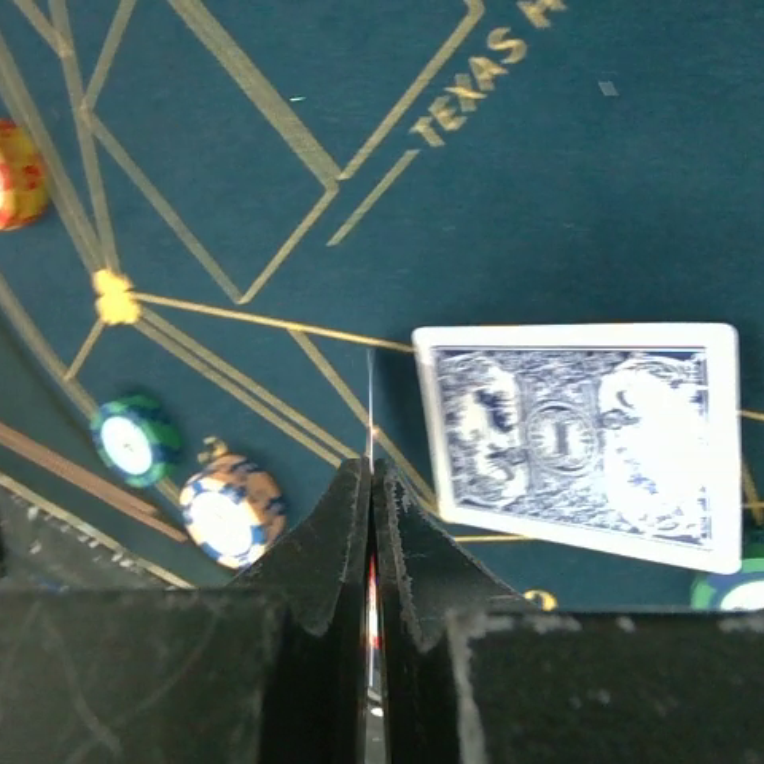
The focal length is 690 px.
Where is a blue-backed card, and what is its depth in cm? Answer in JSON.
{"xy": [583, 414], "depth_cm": 18.4}
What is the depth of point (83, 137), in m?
0.247
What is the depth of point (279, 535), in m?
0.271
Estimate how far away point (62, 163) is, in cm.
25.9
